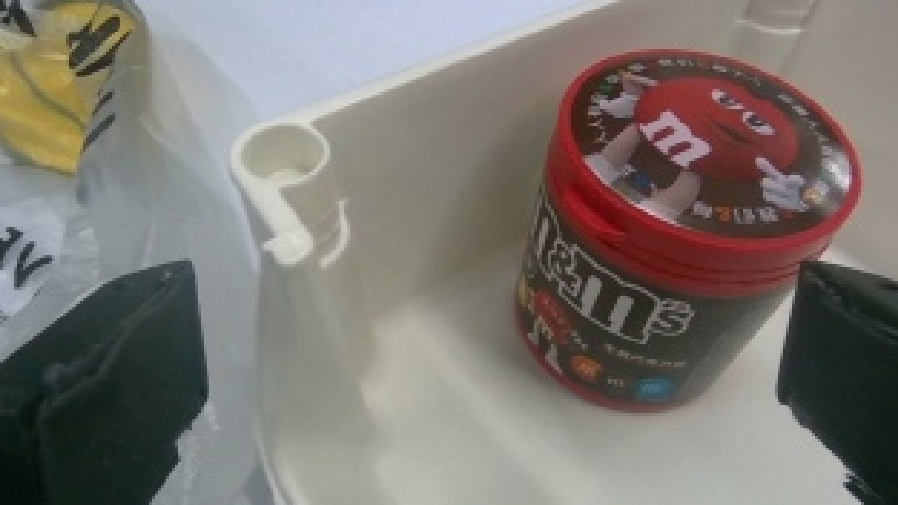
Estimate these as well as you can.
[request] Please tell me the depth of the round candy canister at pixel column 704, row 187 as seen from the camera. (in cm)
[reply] 12.3
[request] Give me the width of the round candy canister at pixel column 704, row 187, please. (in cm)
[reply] 6.1
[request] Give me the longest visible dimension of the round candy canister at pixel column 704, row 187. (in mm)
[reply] 94
